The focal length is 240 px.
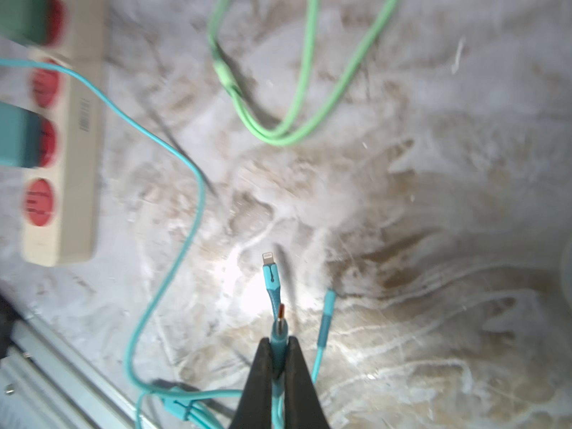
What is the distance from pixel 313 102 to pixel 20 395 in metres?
0.388

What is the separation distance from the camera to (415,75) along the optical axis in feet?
0.459

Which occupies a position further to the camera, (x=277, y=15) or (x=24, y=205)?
(x=24, y=205)

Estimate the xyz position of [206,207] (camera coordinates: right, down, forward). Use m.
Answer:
(-0.061, -0.005, 0.179)

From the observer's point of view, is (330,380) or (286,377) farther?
(330,380)

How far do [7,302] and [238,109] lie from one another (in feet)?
1.045

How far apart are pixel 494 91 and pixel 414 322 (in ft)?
0.409

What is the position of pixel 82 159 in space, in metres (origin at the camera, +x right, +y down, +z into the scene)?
(-0.172, -0.043, 0.196)

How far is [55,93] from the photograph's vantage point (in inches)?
7.24

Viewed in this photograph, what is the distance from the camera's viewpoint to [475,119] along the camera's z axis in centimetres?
13.2

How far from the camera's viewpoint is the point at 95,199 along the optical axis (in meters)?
0.209

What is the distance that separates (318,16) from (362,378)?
0.703ft

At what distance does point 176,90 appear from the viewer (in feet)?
0.610

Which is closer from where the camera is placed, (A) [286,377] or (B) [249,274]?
(A) [286,377]

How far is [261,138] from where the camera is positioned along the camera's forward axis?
14.8cm

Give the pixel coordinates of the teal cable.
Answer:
[277, 330]

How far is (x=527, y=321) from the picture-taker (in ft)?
0.417

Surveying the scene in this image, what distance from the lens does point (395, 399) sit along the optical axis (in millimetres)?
145
